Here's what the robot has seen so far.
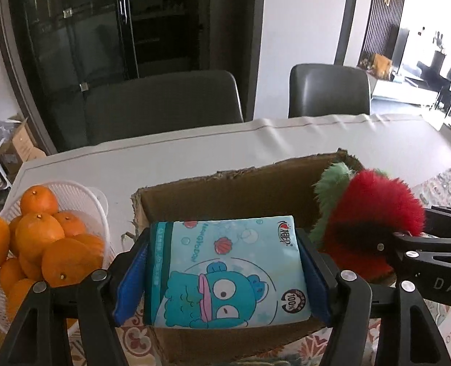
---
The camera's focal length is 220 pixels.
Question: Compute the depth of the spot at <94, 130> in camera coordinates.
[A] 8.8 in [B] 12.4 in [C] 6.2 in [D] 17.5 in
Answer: D

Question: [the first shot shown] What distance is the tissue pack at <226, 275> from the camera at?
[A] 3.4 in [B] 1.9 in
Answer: A

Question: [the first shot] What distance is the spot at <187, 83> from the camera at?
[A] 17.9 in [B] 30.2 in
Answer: A

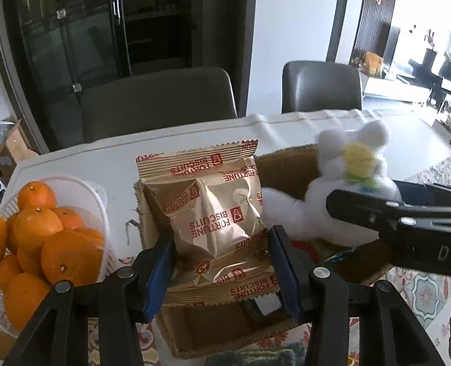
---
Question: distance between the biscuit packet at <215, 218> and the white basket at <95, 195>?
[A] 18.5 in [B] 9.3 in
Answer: B

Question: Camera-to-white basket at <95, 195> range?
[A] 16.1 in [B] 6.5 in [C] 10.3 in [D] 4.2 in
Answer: C

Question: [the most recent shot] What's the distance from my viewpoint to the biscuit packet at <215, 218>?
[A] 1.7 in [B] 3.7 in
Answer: B

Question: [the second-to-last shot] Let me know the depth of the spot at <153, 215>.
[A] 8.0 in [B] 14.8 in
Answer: A

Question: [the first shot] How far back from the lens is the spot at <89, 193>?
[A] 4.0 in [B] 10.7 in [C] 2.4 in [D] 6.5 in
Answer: B

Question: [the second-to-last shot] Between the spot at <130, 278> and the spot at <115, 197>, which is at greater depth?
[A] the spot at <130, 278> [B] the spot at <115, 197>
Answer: B

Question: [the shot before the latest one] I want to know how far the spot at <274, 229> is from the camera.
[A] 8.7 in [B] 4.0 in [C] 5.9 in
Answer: B

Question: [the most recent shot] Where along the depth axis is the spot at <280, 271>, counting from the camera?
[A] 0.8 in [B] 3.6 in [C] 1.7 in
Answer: B

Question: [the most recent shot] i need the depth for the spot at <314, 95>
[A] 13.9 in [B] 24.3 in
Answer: B

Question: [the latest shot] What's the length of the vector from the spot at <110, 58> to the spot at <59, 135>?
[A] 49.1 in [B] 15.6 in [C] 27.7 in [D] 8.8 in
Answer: C

